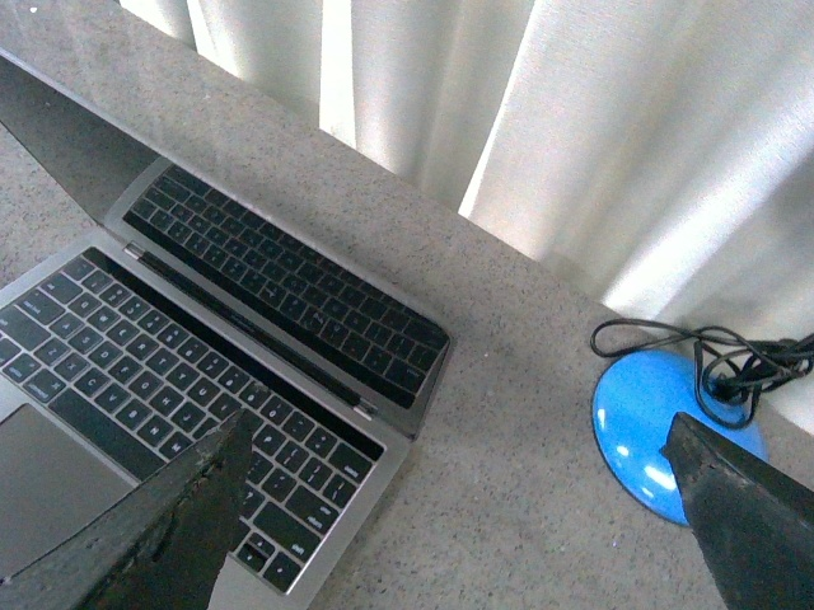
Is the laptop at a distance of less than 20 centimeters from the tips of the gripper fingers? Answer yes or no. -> no
